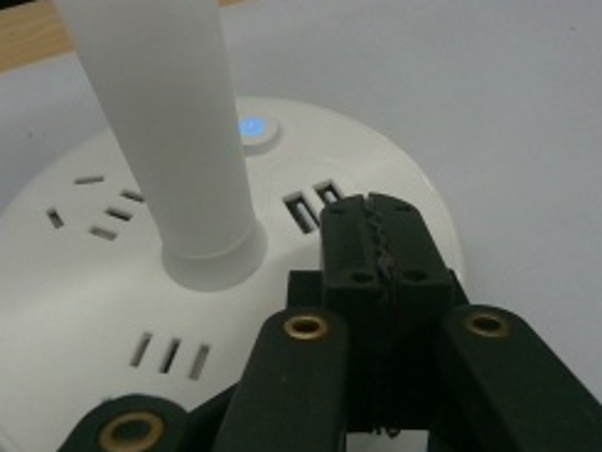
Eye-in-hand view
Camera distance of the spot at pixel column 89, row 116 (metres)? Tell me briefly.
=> Looks like 0.201 meters.
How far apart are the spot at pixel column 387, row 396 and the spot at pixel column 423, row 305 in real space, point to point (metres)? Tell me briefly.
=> That's roughly 0.015 meters.
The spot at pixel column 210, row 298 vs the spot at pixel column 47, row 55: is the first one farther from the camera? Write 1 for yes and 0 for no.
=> 0
